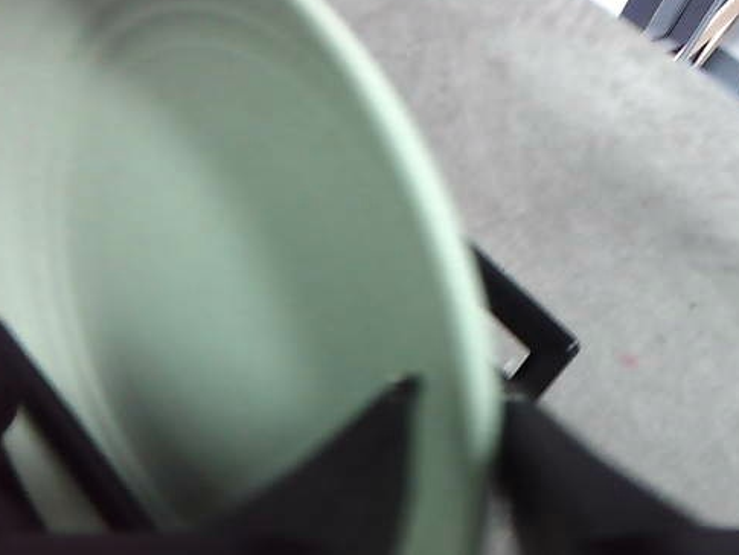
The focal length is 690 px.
For this frame, decide whether the end effector is aligned with the green plate at pixel (207, 226) to within 1 in. Format: JSON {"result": false}
What is the projected distance from the fingertips to the green plate at pixel (207, 226) along the approach direction (inches)? Format: JSON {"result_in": 2.0}
